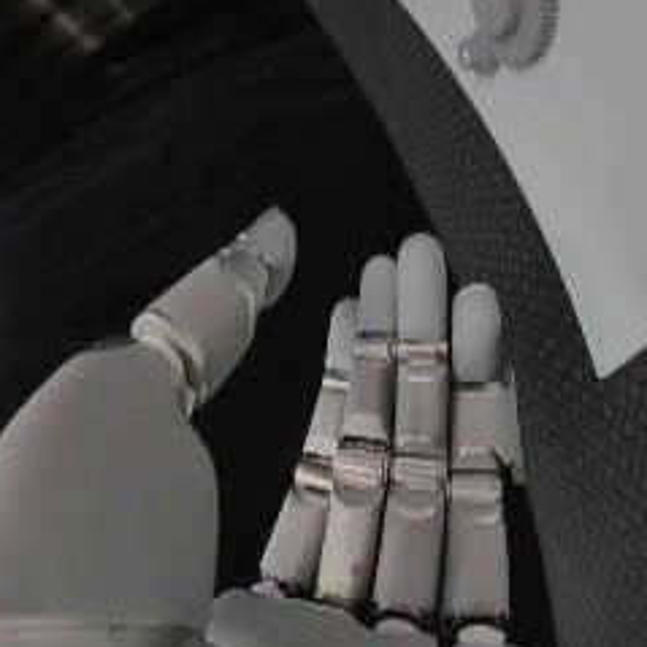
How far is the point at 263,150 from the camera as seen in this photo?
955 millimetres

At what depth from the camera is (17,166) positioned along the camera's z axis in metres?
1.208

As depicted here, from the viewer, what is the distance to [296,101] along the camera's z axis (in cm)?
100.1

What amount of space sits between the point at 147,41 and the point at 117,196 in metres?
0.565

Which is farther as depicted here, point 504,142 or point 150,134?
point 150,134

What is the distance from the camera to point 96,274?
913mm

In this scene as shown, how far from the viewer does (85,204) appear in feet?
3.353

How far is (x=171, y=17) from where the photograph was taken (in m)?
1.118

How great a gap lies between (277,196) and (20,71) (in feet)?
3.937

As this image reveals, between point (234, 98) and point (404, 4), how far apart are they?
35.16 inches

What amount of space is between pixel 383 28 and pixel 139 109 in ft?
3.603

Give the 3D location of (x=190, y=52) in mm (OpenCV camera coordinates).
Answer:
(-420, -772, 1117)

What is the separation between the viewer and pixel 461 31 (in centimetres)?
22.4

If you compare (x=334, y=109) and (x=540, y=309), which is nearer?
(x=540, y=309)

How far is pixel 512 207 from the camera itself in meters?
0.232

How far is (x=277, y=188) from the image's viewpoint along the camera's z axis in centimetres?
90.5

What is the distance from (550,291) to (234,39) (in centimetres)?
124.1

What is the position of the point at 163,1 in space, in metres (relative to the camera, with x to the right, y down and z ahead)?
(-0.509, -0.947, 1.066)

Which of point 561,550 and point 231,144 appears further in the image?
point 231,144

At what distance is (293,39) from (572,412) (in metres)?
1.217

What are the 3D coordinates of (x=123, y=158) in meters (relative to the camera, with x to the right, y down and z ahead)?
(-0.633, -0.457, 1.055)
